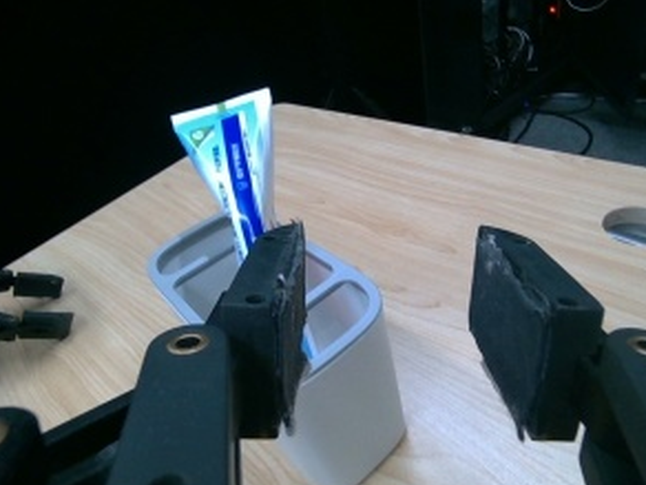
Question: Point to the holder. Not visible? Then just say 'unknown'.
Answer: (348, 390)

